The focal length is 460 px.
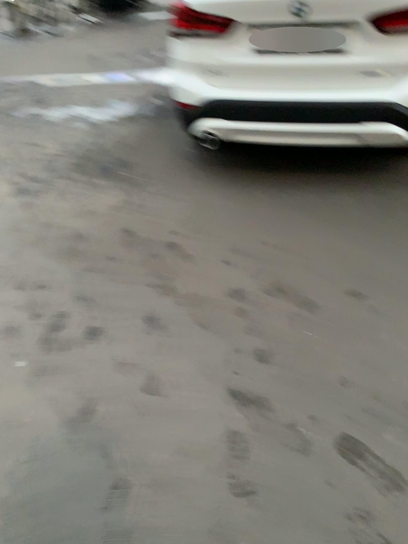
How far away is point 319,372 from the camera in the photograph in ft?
5.42

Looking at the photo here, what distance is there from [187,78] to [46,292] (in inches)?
60.6

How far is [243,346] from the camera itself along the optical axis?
5.83 feet

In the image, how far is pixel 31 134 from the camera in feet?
12.8

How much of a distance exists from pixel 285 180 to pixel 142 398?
1873mm

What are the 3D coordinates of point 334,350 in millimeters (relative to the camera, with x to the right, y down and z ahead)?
(494, 298, 1731)

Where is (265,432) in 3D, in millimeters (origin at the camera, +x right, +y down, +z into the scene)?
(197, 516, 1472)

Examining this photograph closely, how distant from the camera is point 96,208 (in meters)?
2.75

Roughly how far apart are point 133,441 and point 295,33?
2205mm

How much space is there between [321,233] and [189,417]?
1.29 meters

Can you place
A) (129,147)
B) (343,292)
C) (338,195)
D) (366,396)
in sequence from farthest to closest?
(129,147) → (338,195) → (343,292) → (366,396)

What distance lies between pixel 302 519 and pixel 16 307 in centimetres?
144

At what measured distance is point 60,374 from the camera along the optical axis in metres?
1.71

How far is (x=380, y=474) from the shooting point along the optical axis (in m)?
1.34

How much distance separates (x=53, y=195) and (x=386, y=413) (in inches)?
91.3

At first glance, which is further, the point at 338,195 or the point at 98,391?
the point at 338,195

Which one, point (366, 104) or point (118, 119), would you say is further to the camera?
point (118, 119)

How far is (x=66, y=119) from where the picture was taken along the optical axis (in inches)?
165

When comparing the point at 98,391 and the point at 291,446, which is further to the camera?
the point at 98,391

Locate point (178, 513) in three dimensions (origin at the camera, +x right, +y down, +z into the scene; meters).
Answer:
(-0.07, 0.68, 1.29)

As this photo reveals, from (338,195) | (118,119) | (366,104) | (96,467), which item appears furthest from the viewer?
(118,119)

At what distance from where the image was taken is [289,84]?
8.39ft

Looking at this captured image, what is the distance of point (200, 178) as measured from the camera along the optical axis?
3054mm
